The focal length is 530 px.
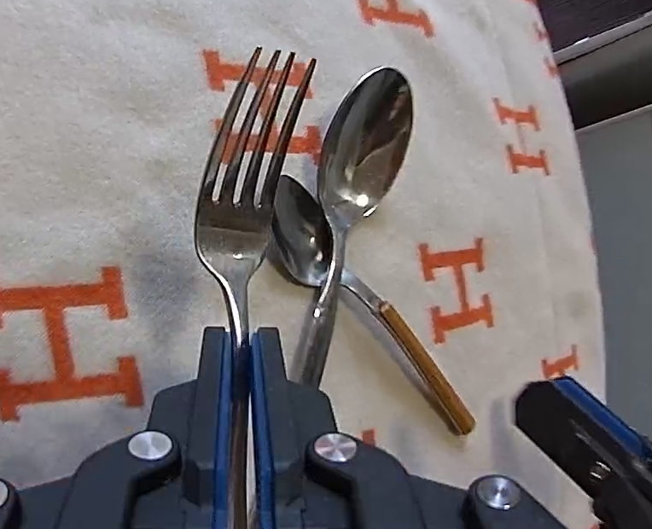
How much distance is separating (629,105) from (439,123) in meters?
0.543

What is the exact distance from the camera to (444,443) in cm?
23.2

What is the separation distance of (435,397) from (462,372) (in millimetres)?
26

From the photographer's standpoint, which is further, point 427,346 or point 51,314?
point 427,346

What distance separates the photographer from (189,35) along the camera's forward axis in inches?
6.98

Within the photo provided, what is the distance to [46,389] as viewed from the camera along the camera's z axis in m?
0.138

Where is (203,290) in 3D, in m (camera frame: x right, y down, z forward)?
(-0.041, 0.009, 0.172)

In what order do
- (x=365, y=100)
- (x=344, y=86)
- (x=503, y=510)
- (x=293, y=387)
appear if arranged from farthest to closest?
(x=344, y=86)
(x=365, y=100)
(x=293, y=387)
(x=503, y=510)

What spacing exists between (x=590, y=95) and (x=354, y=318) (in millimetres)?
623

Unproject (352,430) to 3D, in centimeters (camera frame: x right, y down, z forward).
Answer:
(1.2, 6.5, 20.1)

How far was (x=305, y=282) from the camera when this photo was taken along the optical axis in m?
0.191

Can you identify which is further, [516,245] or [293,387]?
[516,245]

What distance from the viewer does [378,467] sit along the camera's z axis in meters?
0.081

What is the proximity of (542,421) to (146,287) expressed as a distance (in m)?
0.139

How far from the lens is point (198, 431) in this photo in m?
0.086

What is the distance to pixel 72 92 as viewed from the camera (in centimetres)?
15.0

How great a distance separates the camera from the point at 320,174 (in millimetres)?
191

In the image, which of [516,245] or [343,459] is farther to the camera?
[516,245]

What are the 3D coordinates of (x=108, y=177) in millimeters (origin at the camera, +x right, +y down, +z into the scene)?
(-69, -28, 156)

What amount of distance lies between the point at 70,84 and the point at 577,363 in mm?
321

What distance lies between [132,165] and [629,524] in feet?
0.645

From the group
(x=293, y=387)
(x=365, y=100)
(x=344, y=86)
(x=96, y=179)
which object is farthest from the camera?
(x=344, y=86)

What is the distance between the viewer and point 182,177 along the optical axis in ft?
0.560
